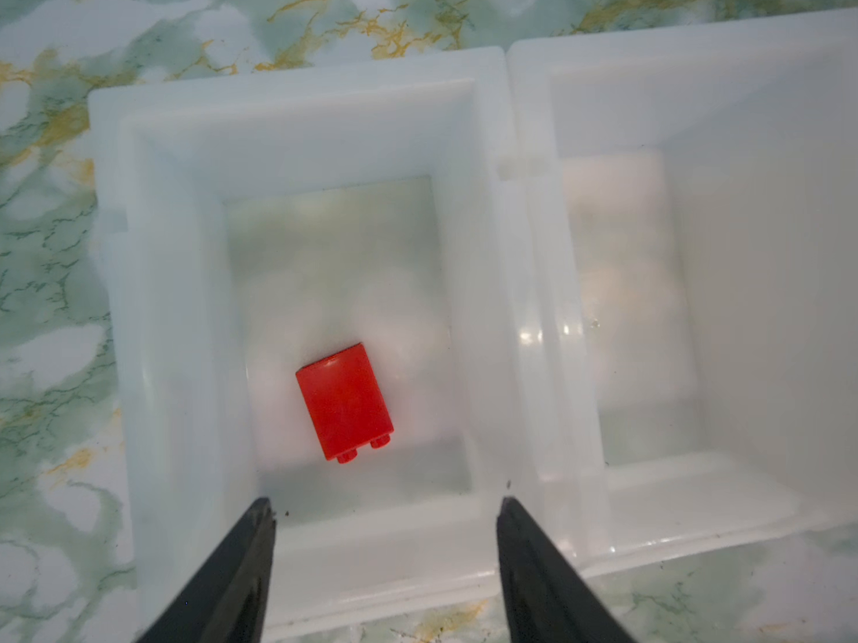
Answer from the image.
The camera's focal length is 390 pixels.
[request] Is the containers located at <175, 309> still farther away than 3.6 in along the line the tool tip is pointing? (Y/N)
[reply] N
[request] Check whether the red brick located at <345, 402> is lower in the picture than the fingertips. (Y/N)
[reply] N.
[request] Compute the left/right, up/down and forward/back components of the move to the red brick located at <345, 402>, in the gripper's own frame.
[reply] The gripper should go 0.6 in left, 1.0 in down and 2.7 in forward.
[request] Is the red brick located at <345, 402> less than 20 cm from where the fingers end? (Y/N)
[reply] Y
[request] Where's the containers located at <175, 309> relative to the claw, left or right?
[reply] My answer: left.
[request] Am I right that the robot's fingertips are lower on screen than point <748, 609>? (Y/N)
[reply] N.
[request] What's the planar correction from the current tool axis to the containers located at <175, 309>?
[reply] Shift 2.5 in left and 1.2 in up.
